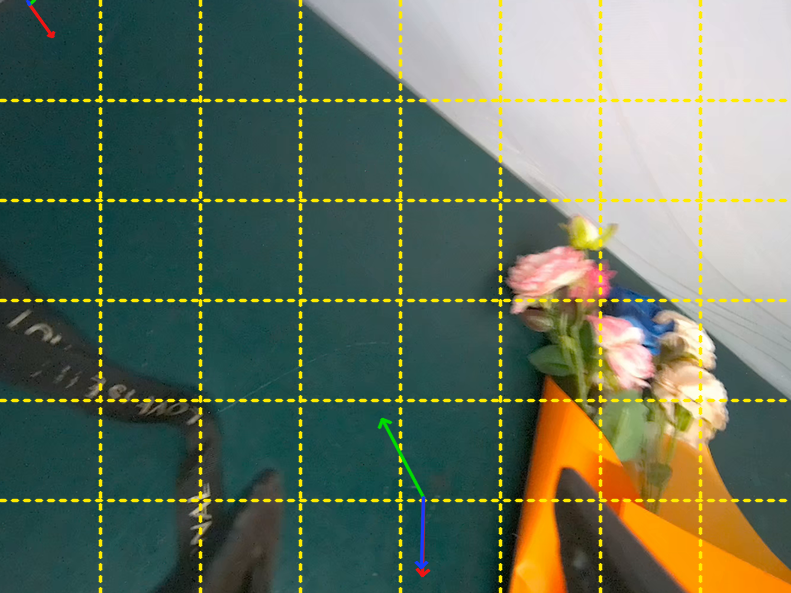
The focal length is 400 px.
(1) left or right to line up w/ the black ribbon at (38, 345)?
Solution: left
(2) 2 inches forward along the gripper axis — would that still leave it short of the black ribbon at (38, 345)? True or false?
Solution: true
